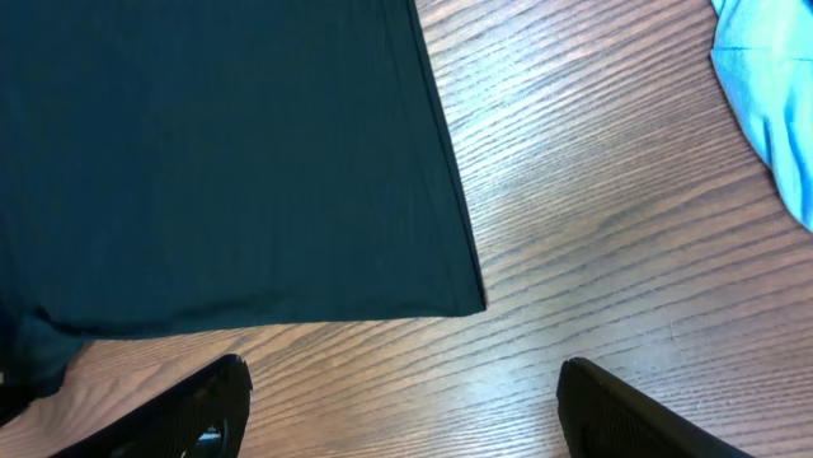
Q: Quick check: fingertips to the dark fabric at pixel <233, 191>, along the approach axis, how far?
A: It's 243 millimetres.
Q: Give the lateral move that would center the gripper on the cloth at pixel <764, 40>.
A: Roughly 175 millimetres to the right for the cloth at pixel <764, 40>.
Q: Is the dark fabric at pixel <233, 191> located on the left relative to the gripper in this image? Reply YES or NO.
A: YES
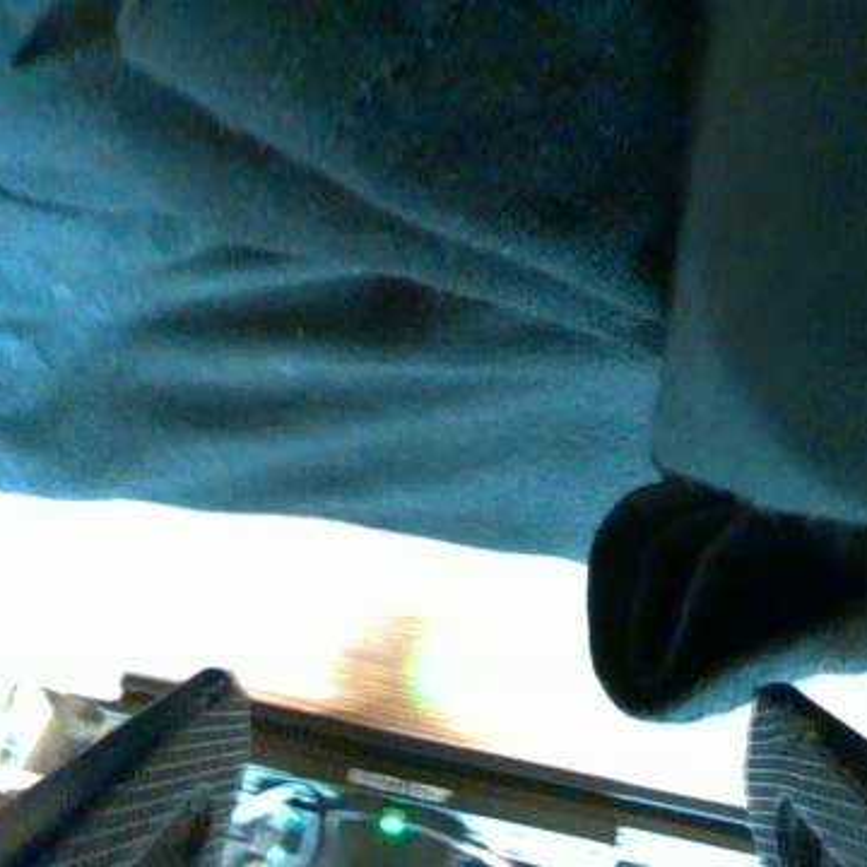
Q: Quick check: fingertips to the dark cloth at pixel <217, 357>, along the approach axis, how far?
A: It's 79 millimetres.
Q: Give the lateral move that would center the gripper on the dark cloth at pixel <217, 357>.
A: Roughly 57 millimetres to the left for the dark cloth at pixel <217, 357>.
